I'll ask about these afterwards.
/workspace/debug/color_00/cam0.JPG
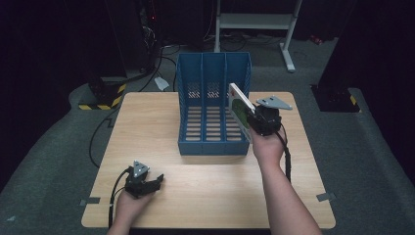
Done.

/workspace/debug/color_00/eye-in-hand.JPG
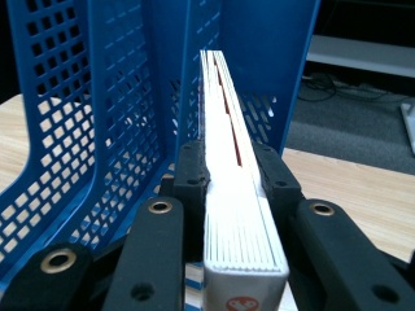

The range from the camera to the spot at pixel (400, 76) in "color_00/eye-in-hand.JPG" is 172.8 cm.
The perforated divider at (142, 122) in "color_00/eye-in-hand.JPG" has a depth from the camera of 34.0 cm.
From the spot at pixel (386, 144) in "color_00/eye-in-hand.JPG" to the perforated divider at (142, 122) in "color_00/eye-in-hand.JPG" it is 145.3 cm.
